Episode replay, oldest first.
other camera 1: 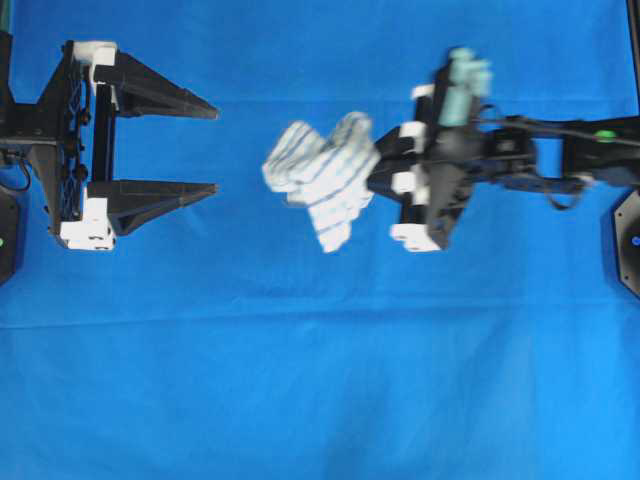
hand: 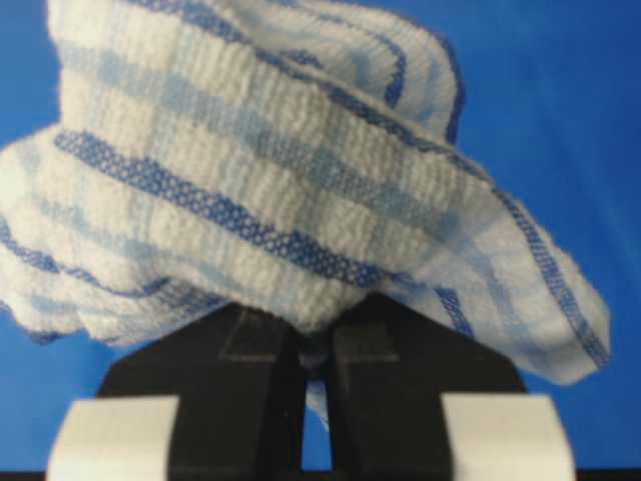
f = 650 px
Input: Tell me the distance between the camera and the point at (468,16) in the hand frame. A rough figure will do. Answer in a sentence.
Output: That's 463 mm.
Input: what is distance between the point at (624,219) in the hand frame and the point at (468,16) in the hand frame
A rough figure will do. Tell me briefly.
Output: Approximately 191 mm.
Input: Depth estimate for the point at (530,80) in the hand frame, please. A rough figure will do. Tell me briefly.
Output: Close to 425 mm.
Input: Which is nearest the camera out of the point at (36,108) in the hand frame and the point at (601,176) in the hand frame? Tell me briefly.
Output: Should be the point at (601,176) in the hand frame.
